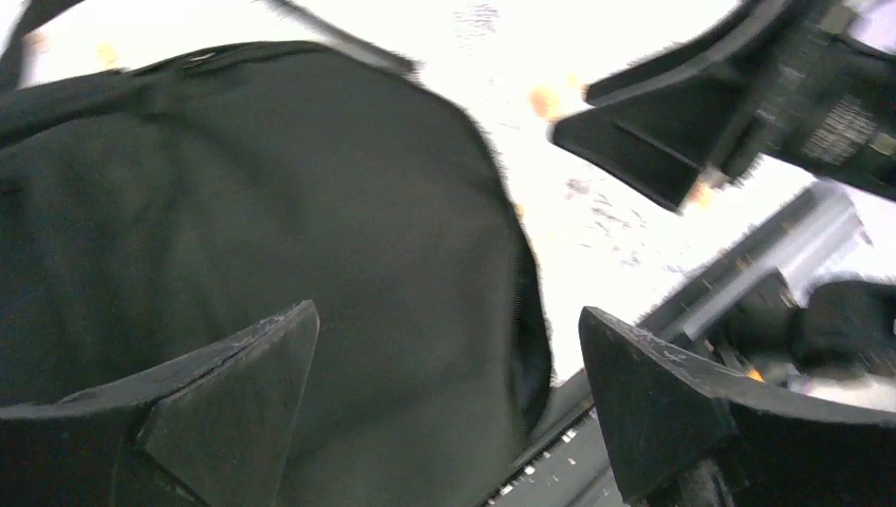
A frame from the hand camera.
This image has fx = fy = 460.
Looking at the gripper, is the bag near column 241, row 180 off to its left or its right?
Left
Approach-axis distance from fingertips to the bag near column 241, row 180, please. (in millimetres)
~109 mm
